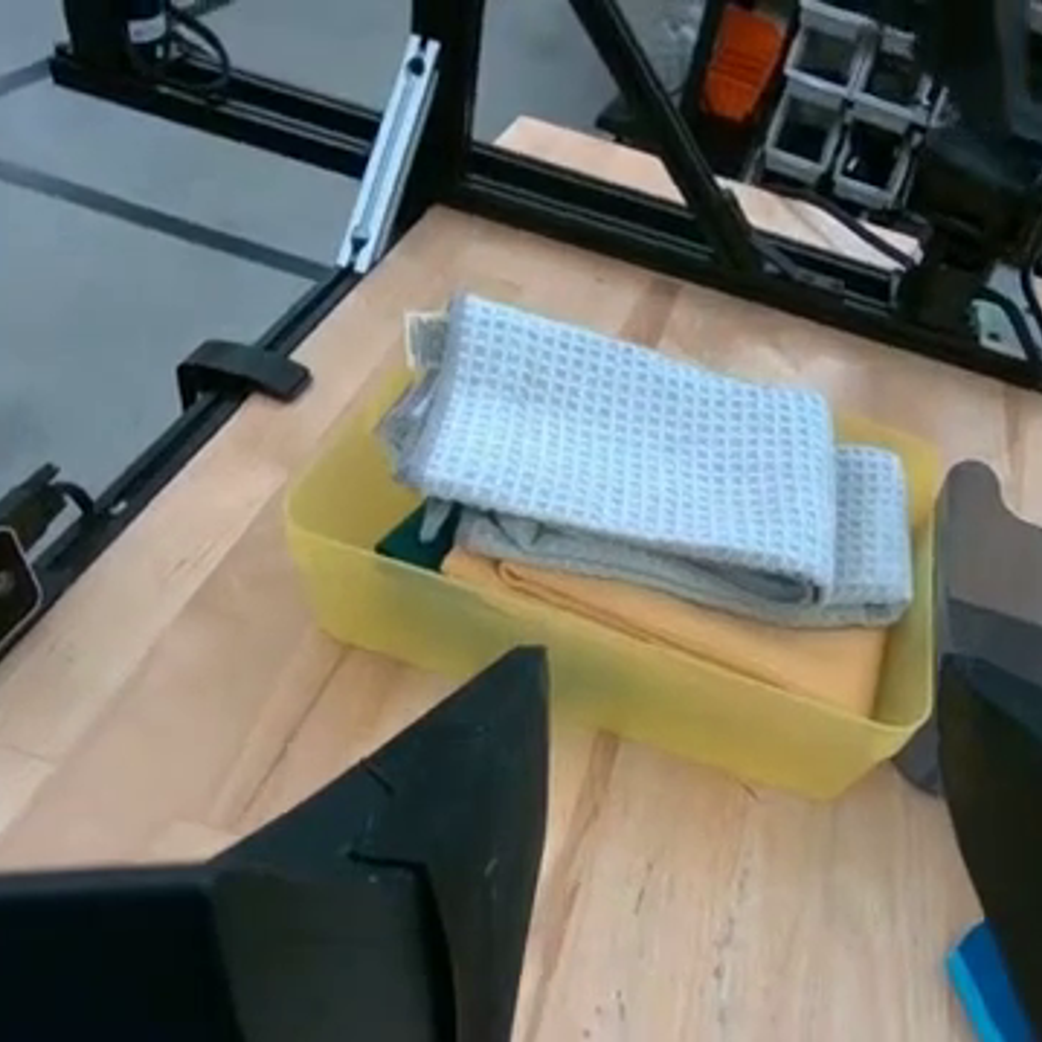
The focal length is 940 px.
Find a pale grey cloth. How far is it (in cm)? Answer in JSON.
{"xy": [637, 468], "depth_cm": 39.6}
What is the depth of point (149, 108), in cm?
64.1
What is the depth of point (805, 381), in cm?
59.7
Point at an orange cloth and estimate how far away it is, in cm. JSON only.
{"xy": [822, 663], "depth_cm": 38.8}
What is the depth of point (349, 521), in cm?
40.1
